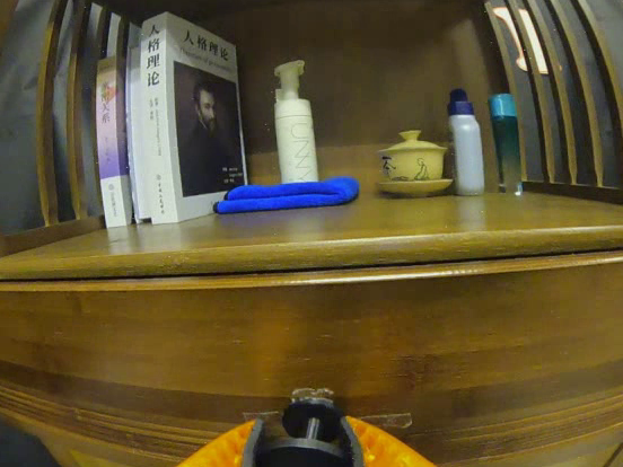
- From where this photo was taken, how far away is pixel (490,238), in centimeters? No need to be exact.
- Roughly 16 cm from the viewpoint.
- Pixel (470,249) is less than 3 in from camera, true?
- No
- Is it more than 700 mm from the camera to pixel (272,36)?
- No
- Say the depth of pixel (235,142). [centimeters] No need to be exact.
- Its depth is about 46 cm.
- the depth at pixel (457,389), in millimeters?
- Its depth is about 142 mm.
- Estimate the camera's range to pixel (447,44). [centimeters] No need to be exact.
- I'd estimate 46 cm.
